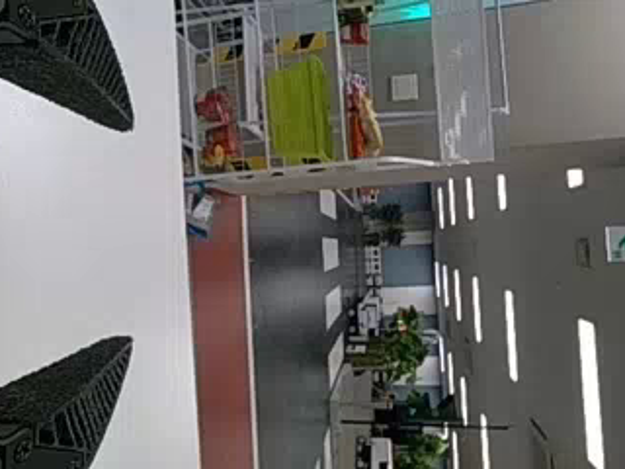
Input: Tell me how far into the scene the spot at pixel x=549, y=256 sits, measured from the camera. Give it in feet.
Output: 15.3 feet
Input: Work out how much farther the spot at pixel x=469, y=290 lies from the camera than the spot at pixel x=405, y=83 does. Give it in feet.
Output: 16.9 feet
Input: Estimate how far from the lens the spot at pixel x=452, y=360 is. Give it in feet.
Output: 23.9 feet
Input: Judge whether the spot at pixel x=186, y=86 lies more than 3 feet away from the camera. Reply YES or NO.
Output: YES
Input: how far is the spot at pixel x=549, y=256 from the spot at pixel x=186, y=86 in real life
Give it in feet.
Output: 14.1 feet
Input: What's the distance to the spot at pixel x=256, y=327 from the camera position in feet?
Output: 10.8 feet
